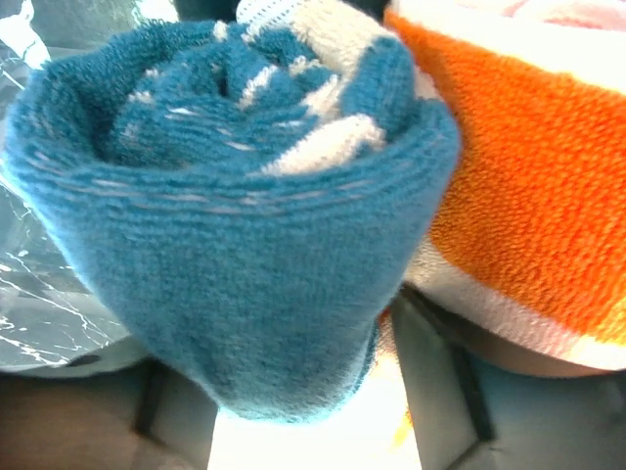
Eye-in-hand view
Locate a teal towel and estimate the distance from the camera (cm).
Answer:
<225, 245>, 6.6 centimeters
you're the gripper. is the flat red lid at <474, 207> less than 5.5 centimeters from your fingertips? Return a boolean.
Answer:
No flat red lid in view, so I can't say.
